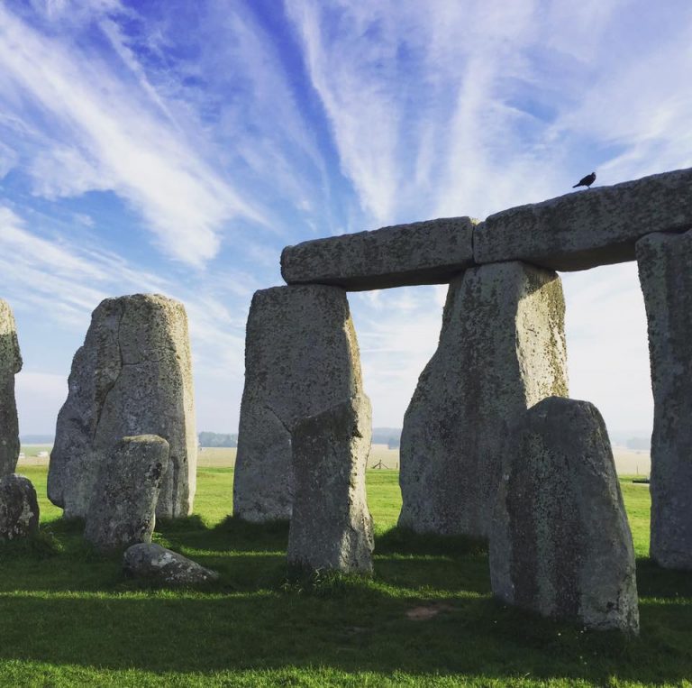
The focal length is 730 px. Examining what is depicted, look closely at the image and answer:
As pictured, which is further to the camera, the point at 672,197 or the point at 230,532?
the point at 230,532

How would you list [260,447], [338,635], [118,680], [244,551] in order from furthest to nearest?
[260,447]
[244,551]
[338,635]
[118,680]

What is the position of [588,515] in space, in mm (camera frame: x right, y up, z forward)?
(1897, -1337, 5684)

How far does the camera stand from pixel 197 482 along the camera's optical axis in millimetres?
23375

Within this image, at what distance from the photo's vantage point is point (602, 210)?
10.2m

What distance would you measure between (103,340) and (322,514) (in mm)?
7498

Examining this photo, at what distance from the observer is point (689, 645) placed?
20.0 feet

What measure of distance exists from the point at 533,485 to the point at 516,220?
19.4 feet

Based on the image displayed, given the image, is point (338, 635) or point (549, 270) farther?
point (549, 270)

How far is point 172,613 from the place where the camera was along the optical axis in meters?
6.80

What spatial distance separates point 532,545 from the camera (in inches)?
235

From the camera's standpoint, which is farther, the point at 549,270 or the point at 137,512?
the point at 549,270

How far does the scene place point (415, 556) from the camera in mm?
9961

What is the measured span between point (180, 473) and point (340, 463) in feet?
21.2

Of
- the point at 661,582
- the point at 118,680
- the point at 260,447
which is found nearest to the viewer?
the point at 118,680

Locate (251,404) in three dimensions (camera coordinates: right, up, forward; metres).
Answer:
(-1.68, -1.08, 13.01)

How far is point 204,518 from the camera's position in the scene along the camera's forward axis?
13.2 meters

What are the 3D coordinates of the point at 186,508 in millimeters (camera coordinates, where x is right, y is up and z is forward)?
(-2920, -3011, 13359)

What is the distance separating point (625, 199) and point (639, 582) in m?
5.04

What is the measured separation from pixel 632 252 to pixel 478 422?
10.8 feet

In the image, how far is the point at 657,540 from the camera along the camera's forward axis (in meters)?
9.38

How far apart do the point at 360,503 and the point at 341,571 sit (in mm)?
722

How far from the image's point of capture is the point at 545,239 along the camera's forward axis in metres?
10.7
